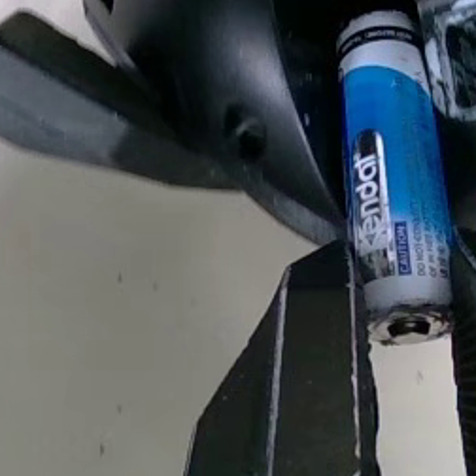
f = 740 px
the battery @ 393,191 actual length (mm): 47
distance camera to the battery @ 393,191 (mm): 96
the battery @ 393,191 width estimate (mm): 13
